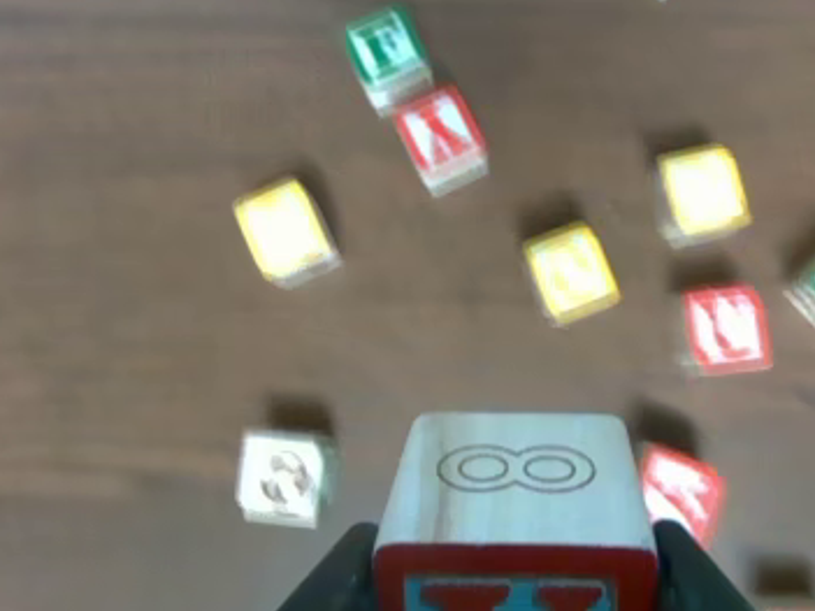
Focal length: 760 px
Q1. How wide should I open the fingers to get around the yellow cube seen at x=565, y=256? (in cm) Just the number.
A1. 3.1

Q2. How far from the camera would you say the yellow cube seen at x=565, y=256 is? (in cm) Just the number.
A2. 32.2

